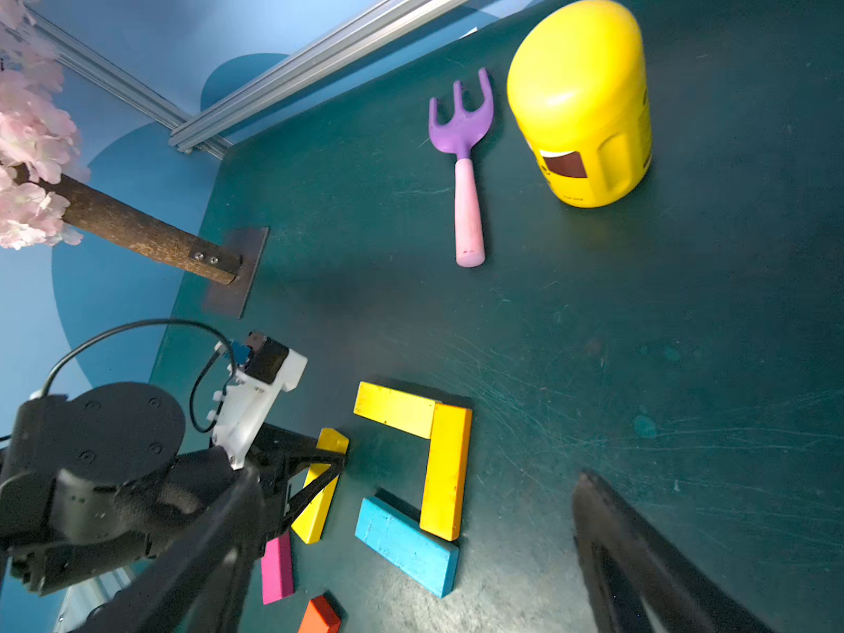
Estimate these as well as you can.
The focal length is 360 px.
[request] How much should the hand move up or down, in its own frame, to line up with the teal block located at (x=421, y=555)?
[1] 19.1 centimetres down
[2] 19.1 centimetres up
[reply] 1
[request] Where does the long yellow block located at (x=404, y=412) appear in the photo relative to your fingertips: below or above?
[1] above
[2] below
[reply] 1
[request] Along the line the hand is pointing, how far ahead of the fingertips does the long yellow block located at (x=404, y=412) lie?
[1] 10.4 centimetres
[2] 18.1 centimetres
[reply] 2
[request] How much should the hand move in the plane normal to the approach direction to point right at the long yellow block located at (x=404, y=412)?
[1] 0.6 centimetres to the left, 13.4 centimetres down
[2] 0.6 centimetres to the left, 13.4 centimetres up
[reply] 1
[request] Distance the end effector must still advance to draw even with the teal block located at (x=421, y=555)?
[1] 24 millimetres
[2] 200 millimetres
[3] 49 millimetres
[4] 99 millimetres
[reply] 4
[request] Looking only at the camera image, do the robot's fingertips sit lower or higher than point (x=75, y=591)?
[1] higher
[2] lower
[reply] 1
